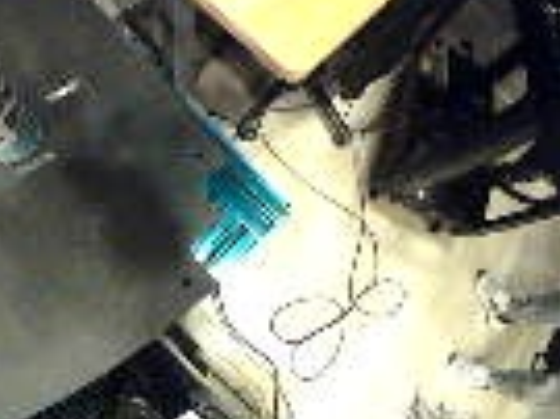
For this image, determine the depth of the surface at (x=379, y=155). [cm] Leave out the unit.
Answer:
130
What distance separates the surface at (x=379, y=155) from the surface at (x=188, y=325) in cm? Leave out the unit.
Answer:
97
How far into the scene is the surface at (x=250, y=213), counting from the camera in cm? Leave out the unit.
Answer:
35
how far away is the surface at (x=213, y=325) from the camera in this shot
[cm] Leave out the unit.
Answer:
108
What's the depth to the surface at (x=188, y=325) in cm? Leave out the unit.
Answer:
105
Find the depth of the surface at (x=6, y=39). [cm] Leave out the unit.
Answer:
26
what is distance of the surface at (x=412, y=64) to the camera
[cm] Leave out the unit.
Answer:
117
